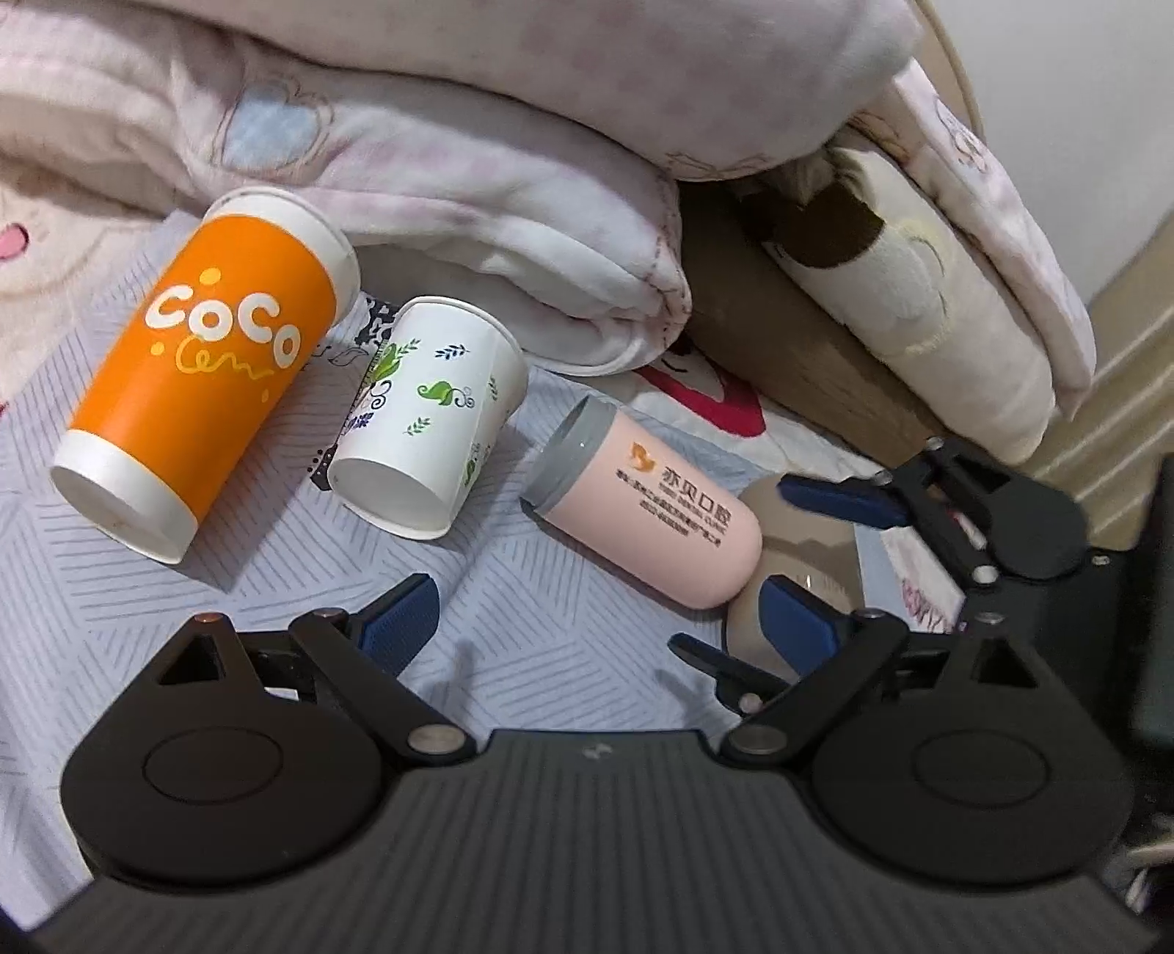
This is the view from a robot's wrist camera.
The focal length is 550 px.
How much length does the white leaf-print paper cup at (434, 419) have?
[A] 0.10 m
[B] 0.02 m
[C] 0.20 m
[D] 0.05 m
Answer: [A] 0.10 m
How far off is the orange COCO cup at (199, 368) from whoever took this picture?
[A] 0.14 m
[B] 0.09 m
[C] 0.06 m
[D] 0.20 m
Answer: [A] 0.14 m
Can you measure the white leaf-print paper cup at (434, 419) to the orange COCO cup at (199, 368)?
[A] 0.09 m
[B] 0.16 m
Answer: [A] 0.09 m
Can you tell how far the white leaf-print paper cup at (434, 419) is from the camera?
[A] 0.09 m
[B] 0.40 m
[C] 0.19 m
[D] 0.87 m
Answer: [C] 0.19 m
